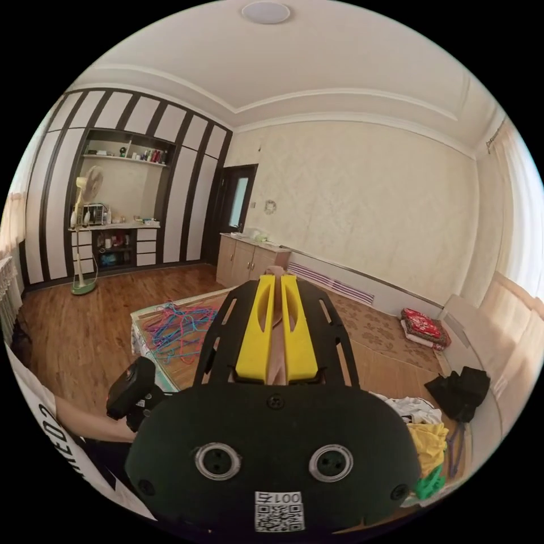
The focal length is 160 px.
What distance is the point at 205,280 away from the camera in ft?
8.844

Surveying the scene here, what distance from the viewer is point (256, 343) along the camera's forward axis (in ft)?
0.228

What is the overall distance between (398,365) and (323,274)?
1.462 m

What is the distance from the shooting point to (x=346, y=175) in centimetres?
172.7

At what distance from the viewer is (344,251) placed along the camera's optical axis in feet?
6.282

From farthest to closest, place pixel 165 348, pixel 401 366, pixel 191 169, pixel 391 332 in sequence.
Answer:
pixel 191 169 > pixel 391 332 > pixel 401 366 > pixel 165 348

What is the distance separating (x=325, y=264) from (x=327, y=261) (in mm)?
51

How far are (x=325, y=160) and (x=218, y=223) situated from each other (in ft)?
8.223

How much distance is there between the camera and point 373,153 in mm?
1455

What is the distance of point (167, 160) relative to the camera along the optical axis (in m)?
2.188

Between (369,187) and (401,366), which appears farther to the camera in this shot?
(369,187)

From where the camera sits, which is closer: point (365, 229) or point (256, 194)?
point (365, 229)

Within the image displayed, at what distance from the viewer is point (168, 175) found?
7.182ft

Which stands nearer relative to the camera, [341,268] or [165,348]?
[165,348]

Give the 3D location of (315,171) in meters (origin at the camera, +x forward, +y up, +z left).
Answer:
(1.954, 1.509, -0.622)

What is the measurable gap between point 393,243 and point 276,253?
147.3 centimetres

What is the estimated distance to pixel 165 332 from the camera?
2.254ft

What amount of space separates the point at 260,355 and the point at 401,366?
4.309 ft

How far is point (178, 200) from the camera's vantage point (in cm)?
257.7

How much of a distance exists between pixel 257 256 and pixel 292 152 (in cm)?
180.3

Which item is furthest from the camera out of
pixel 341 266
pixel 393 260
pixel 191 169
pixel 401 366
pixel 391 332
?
pixel 191 169

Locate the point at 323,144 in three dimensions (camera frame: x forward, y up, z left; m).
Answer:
(1.796, 1.935, -0.753)

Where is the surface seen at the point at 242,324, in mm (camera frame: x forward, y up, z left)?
(78, -24, 15)
